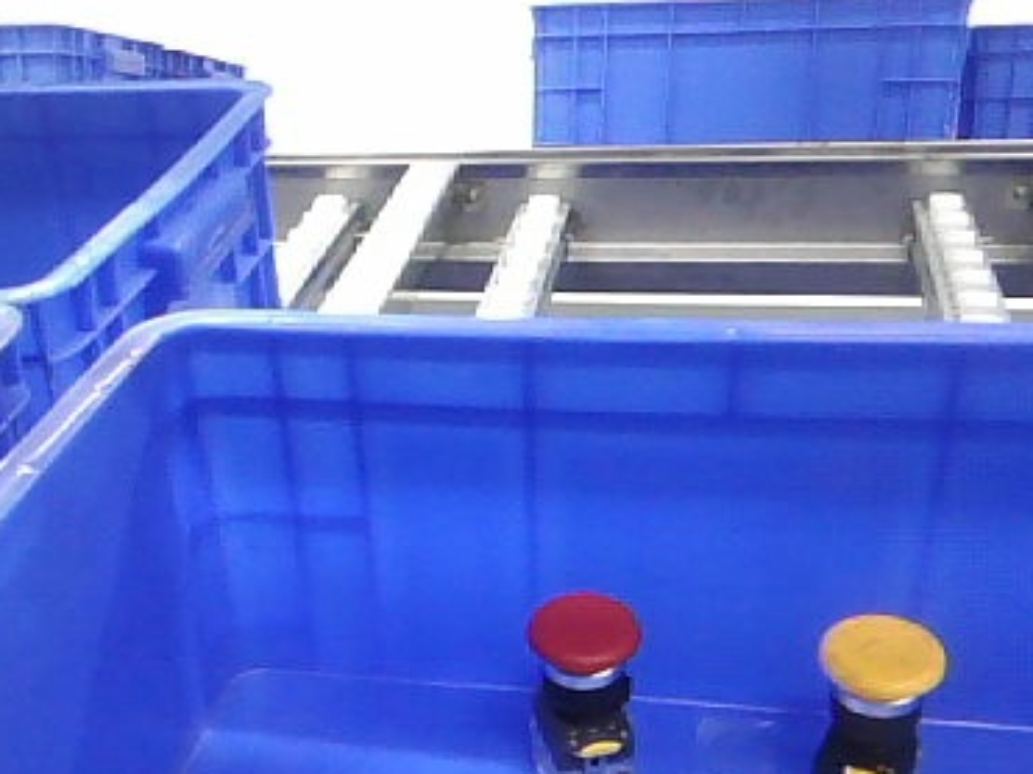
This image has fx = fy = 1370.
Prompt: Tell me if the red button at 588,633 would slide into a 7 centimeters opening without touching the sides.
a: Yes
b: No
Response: a

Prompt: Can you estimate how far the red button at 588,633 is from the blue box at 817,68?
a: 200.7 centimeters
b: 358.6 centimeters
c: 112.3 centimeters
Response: c

